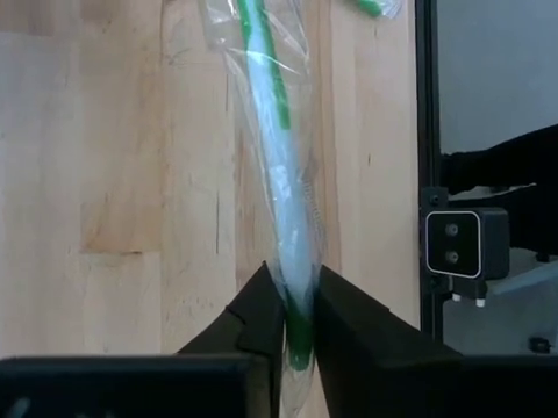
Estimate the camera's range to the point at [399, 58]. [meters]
0.284 meters.
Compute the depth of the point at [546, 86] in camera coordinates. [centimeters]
146.9 centimeters.
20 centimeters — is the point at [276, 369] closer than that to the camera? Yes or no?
Yes.
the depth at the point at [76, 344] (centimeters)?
20.4 centimeters.
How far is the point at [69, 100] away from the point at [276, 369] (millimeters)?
201 millimeters.
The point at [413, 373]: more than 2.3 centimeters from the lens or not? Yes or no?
Yes.
